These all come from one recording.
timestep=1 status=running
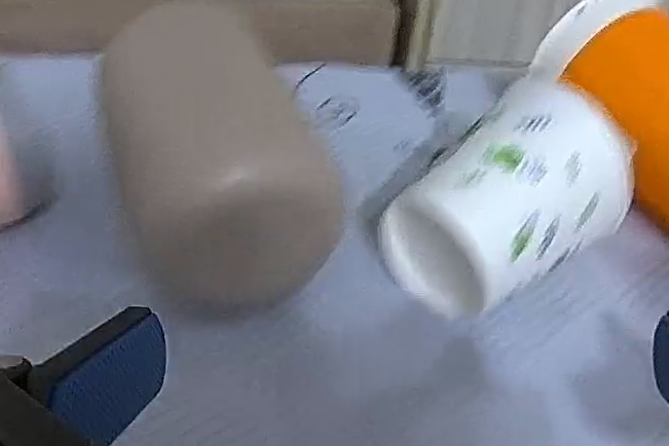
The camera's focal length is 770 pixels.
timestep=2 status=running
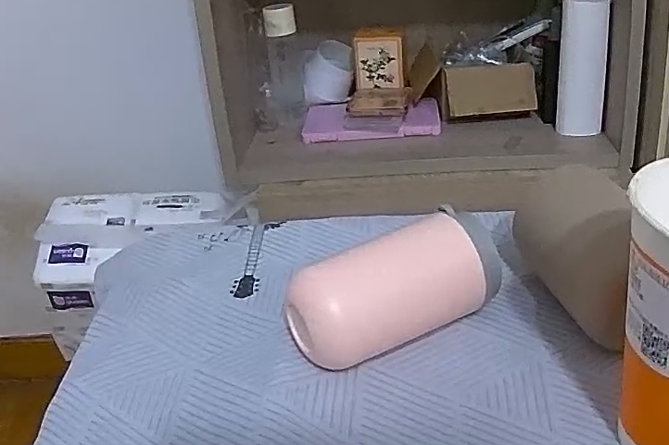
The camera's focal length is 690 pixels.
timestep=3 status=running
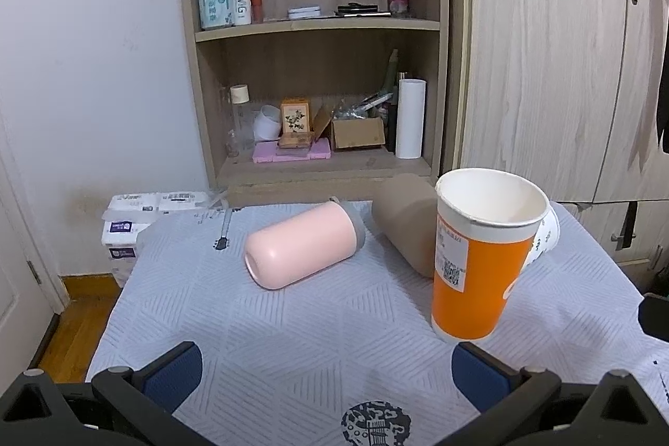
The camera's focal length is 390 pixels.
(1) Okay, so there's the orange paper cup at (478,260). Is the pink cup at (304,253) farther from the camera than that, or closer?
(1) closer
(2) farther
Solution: (2)
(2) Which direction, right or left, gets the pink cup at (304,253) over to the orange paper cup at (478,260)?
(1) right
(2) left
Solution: (1)
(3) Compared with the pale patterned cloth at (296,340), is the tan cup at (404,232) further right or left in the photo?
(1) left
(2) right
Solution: (2)
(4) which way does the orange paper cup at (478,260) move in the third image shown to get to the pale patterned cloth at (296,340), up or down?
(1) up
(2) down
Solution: (2)
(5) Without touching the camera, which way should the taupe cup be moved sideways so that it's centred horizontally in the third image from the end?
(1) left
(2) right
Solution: (2)
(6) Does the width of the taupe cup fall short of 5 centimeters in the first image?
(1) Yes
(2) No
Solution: (2)
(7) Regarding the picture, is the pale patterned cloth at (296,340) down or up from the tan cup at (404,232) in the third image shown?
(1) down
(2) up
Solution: (1)
